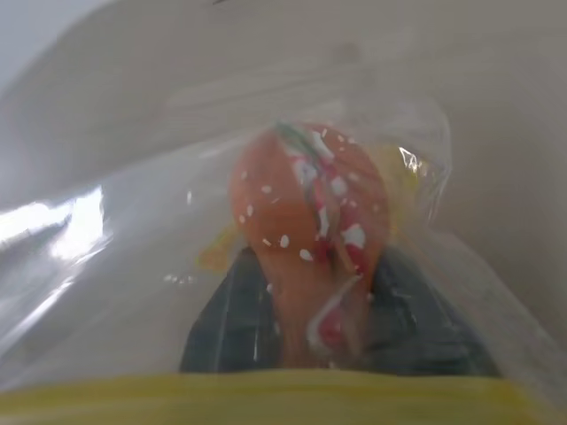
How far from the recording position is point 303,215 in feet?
0.252

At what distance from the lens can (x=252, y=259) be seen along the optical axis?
72 mm

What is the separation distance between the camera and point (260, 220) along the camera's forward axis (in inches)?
3.03

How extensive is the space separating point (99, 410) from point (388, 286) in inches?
2.21

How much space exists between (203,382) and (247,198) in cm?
3.9

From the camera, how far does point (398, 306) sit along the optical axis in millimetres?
67

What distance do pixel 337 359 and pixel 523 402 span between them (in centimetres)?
2.9

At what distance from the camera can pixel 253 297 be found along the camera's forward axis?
0.067 meters

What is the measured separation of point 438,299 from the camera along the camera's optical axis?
2.64 inches

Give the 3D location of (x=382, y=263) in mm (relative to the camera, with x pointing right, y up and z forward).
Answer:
(22, -11, 73)

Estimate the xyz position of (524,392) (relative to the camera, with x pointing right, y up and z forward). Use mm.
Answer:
(38, -28, 53)

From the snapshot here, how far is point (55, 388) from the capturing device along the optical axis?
0.226 feet

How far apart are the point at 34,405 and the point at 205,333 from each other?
0.107ft

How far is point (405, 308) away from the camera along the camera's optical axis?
0.067 meters

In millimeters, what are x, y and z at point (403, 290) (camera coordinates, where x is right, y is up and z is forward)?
(25, -15, 68)

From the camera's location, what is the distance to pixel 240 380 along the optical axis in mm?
58
